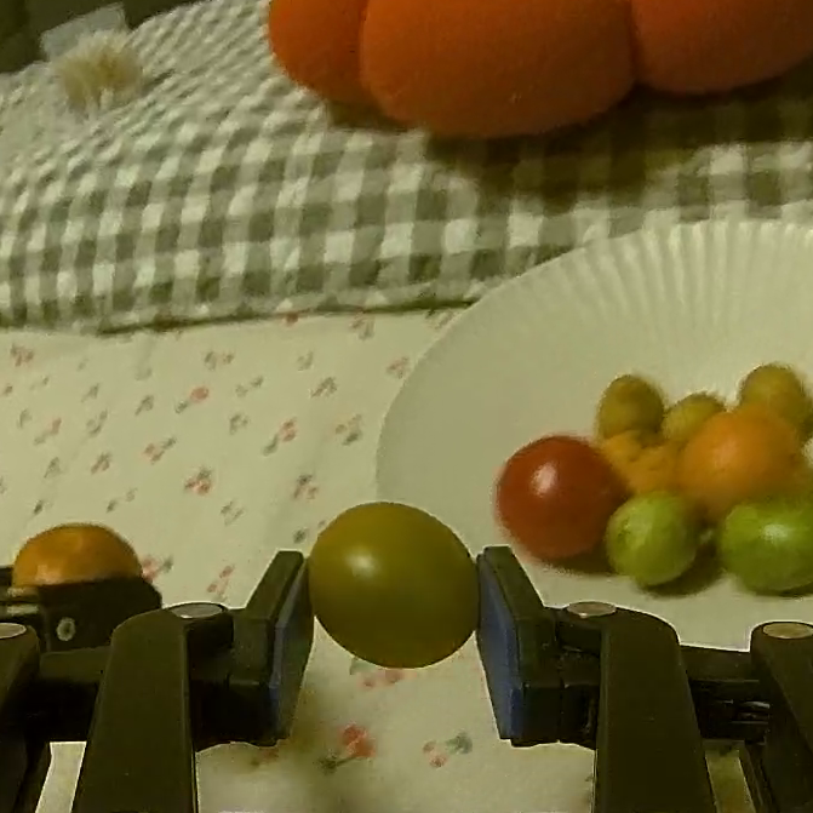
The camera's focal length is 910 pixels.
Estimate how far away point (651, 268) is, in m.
0.35
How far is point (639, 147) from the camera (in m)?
0.40
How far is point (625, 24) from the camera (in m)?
0.36
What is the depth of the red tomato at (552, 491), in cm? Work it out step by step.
Physical size: about 3.6 cm
Edges: (515, 454), (600, 539)
Size in pixels = sqrt((600 - 515)^2 + (539 - 454)^2) = 120 px
Distance from the camera = focal length * physical size / size in pixels = 910 * 3.6 / 120 = 27.3 cm
